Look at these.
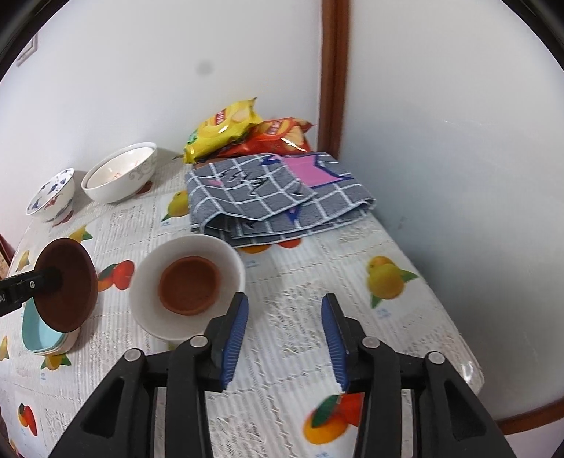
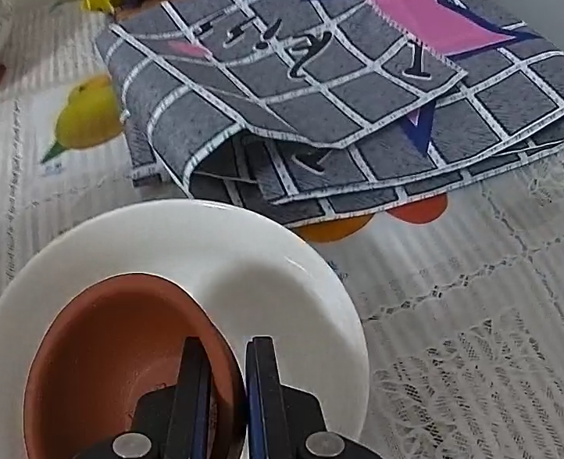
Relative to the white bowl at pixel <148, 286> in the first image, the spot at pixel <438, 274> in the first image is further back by 6.3 in.
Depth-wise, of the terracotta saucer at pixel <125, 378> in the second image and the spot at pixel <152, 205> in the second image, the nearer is the terracotta saucer at pixel <125, 378> in the second image.
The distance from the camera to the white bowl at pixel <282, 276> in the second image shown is 6.2 in.
